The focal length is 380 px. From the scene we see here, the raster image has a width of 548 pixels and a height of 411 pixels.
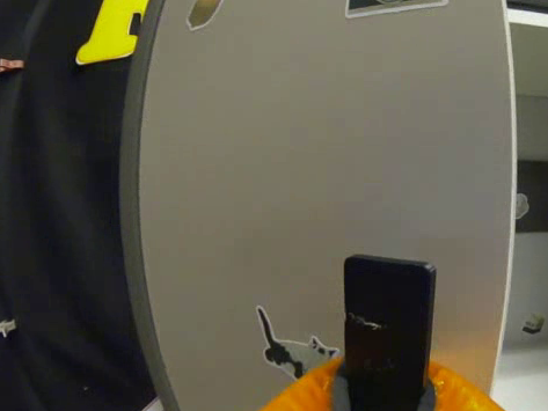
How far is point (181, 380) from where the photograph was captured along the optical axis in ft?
0.927

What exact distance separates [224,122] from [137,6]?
29.42 inches

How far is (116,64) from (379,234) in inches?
31.12

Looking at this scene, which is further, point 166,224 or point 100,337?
point 100,337

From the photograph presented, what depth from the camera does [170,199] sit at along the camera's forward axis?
26.5 centimetres

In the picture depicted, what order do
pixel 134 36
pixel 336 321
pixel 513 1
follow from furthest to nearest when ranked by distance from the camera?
pixel 134 36
pixel 513 1
pixel 336 321

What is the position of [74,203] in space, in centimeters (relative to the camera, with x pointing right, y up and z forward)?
(-47.6, 0.4, 78.3)

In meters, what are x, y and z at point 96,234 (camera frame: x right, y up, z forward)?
(-0.410, -0.072, 0.775)

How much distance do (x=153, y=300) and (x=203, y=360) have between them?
0.215 feet

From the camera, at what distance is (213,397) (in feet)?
0.883

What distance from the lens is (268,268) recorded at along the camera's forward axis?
229 mm

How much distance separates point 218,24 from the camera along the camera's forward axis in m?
0.242

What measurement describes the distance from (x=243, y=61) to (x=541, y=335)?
1.948 feet

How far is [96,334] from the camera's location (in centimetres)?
81.2

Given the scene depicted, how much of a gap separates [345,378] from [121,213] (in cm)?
22.4

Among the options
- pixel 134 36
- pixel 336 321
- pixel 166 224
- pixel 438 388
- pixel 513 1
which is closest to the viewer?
pixel 438 388

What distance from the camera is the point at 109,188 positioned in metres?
0.756

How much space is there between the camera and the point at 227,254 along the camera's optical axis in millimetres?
244

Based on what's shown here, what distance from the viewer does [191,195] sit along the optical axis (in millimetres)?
255

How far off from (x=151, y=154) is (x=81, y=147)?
2.047 feet

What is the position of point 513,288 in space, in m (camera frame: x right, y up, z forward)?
(0.346, -0.147, 0.451)

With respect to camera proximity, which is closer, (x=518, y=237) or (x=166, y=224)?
(x=166, y=224)

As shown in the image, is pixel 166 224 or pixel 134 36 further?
pixel 134 36
